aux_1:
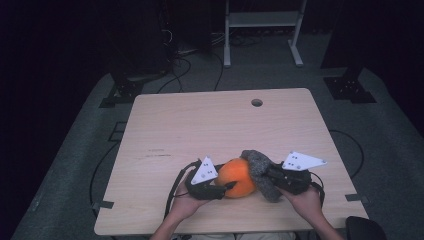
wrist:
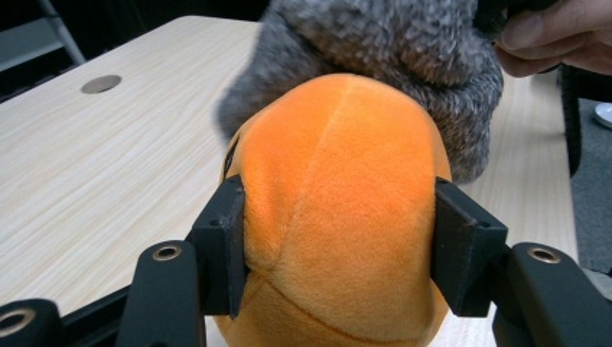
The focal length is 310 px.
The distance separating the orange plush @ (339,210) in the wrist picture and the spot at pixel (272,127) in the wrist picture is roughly 29 millimeters.
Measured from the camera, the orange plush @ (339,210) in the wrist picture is 77 millimeters away.
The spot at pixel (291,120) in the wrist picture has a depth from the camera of 85 millimeters.
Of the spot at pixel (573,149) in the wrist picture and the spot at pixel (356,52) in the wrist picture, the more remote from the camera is the spot at pixel (573,149) in the wrist picture.
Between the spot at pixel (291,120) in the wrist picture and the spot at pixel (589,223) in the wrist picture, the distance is 1353 millimeters.
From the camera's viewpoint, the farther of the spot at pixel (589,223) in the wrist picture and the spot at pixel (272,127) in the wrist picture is the spot at pixel (589,223) in the wrist picture.
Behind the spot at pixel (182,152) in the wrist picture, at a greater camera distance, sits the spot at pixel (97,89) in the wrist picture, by 104 millimeters.
